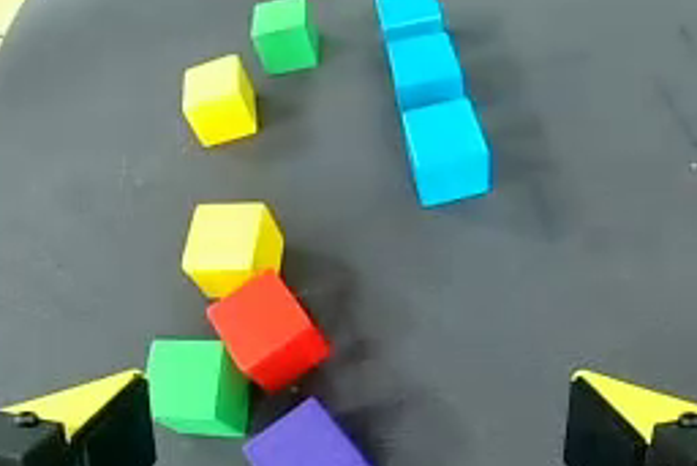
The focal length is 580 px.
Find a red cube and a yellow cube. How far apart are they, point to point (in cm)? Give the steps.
Red cube: pixel (273, 342), depth: about 19.0 cm
Yellow cube: pixel (219, 104), depth: about 27.2 cm
Difference across the image: about 10.1 cm
Depth difference = 27.2 - 19.0 = 8.2 cm
Total distance = sqrt(difference across the image^2 + depth difference^2) = sqrt(10.1^2 + 8.2^2) = 13.0 cm
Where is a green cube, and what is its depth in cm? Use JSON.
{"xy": [194, 382], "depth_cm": 18.4}
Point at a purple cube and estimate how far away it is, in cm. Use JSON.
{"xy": [303, 459], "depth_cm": 16.3}
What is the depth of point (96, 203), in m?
0.28
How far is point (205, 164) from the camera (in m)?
0.28
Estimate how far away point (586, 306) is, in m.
0.21
